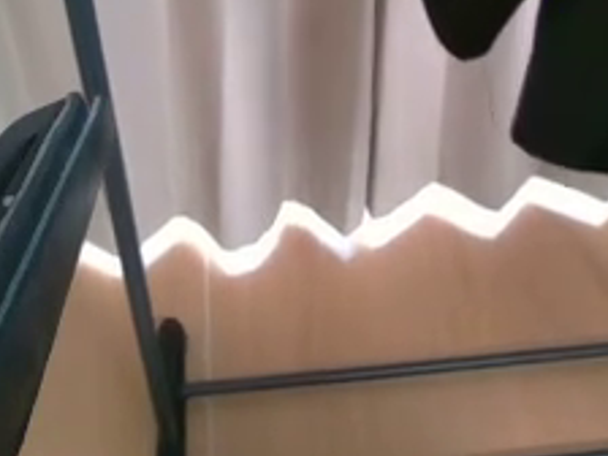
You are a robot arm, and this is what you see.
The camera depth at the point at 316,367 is 1.35 meters.
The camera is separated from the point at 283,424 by 1.29 meters.
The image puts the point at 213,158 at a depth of 1.36 meters.
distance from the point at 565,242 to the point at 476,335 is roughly 0.26 meters
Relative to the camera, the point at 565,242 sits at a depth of 1.51 meters.
